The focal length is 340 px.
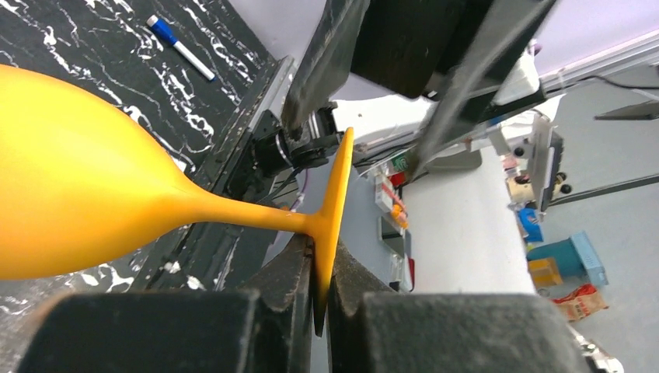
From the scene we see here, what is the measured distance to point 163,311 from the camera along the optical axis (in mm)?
32

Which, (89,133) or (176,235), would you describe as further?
(176,235)

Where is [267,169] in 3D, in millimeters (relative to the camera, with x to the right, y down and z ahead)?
(-87, -32, 524)

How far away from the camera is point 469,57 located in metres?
0.114

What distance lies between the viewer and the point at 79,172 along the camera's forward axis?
10.0 centimetres

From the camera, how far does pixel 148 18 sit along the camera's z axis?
44.1cm

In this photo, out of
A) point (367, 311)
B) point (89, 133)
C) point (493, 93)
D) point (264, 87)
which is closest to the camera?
point (367, 311)

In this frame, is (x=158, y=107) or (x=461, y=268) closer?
(x=158, y=107)

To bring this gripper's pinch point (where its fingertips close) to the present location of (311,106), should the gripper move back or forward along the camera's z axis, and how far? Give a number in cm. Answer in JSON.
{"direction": "back", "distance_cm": 2.3}

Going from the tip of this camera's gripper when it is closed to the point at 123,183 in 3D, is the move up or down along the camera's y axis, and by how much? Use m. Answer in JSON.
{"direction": "up", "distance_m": 0.020}

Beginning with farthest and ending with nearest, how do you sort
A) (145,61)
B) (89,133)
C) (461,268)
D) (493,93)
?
(461,268), (145,61), (493,93), (89,133)

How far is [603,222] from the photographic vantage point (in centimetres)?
223.1

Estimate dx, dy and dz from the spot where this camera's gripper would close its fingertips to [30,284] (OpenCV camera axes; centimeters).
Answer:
(-23.5, 5.9, 11.9)

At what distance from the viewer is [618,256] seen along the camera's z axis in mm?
2075

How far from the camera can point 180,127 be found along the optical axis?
1.430 feet

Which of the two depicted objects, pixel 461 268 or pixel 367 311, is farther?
pixel 461 268

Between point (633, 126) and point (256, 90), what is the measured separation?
3.055 meters

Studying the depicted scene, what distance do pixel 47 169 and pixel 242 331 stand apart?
98 millimetres

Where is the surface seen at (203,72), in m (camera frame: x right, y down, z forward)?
(-0.177, -0.172, 0.492)

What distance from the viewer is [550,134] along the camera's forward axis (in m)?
0.638

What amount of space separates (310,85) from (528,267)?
8.257 ft

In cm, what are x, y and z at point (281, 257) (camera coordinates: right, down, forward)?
(-1.3, 2.0, 10.2)

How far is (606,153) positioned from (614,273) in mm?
936

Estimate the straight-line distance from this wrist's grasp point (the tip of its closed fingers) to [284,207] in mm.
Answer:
420

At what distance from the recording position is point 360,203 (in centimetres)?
80.8

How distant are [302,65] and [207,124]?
15.66 inches

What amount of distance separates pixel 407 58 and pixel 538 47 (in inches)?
23.35
